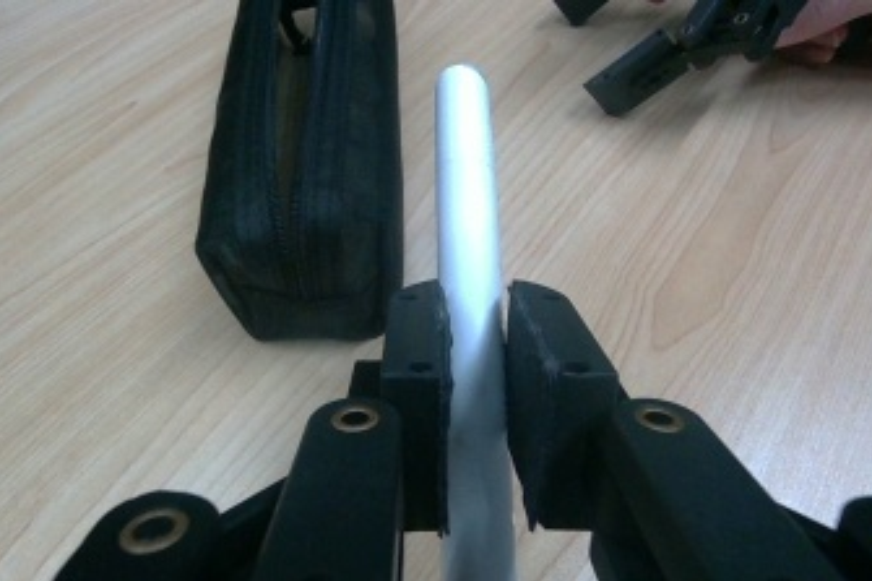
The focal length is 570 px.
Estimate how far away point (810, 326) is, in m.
0.206
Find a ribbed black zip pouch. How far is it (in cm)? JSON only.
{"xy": [300, 214], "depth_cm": 16.2}
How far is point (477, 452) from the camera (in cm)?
9.5
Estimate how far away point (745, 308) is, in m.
0.212
